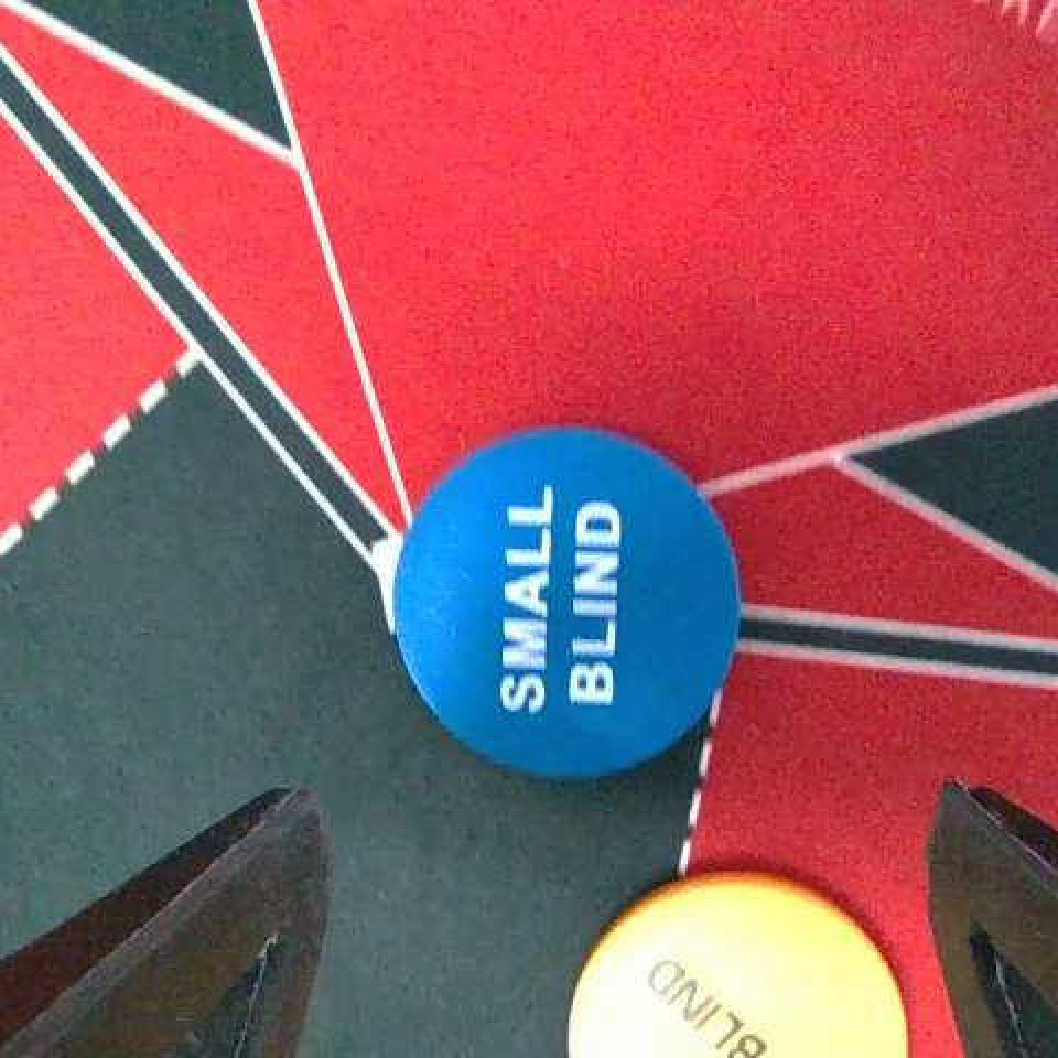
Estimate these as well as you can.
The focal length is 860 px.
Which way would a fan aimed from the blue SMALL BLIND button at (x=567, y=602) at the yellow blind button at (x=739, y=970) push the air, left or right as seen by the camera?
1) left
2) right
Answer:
2)
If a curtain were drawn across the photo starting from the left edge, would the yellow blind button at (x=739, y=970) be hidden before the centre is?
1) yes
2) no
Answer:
2)
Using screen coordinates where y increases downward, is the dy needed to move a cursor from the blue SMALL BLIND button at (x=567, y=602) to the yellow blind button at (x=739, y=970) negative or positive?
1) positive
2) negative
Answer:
1)
